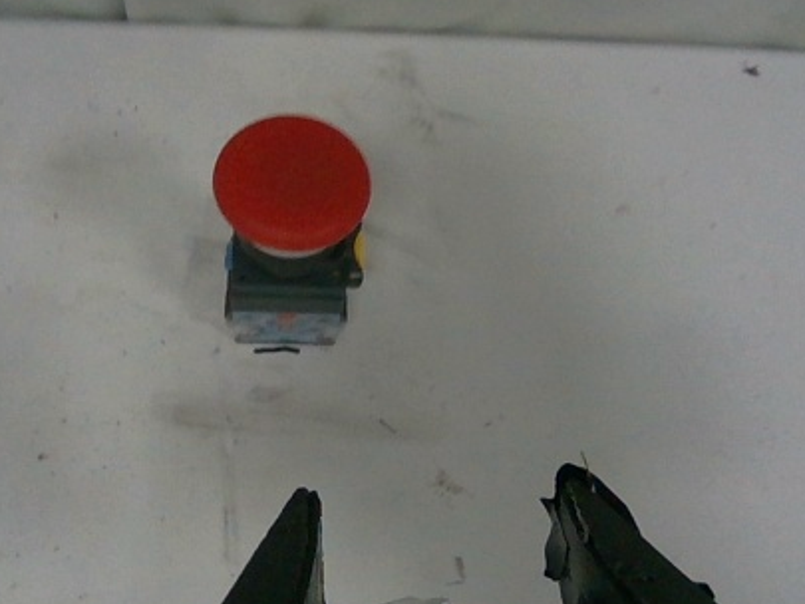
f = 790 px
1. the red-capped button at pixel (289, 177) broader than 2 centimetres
yes
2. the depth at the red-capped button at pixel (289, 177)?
20.0 centimetres
